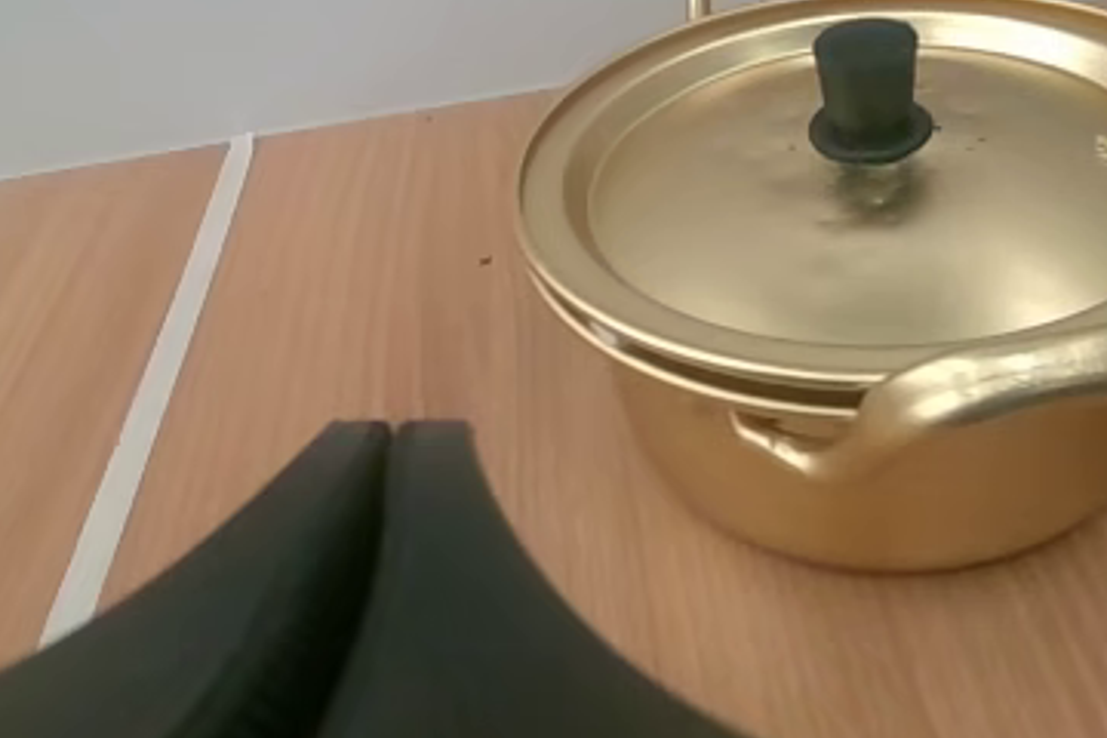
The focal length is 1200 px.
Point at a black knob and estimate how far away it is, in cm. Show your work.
Position in the image: (865, 90)
Edges: (871, 19), (871, 164)
Span in pixels = 164 - 19 = 145 px
Real span: about 3.2 cm
Depth = focal length * real span / span in pixels = 1200 * 3.2 / 145 = 26.5 cm
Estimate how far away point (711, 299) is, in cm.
23.9
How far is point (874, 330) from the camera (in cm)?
22.2
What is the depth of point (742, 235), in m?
0.254
